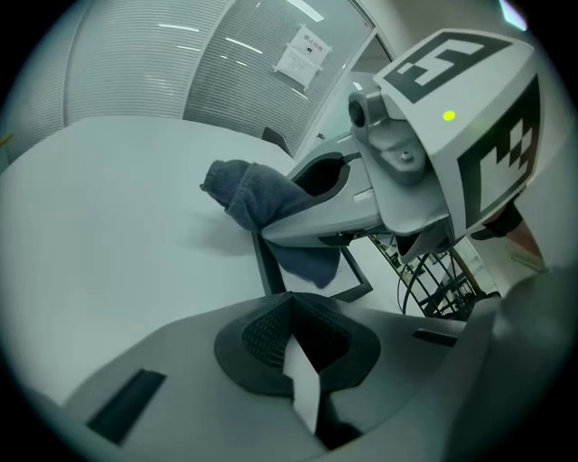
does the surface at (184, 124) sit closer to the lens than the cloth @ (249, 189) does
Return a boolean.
False
